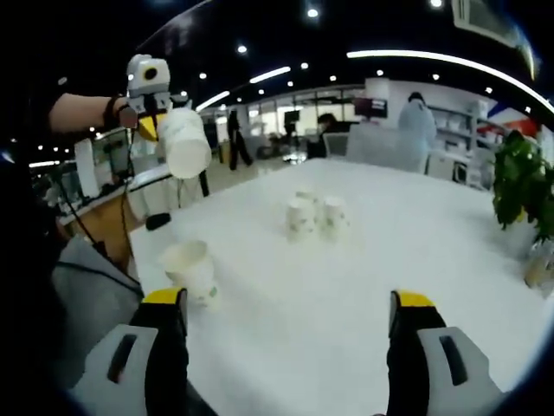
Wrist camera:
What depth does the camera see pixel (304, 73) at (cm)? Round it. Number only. 407
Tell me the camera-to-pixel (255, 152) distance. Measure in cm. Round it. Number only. 543
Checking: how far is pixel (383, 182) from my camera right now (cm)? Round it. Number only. 72
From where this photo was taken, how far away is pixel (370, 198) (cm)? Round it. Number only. 57
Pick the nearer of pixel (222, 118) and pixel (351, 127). pixel (351, 127)
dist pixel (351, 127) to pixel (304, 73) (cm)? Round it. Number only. 445
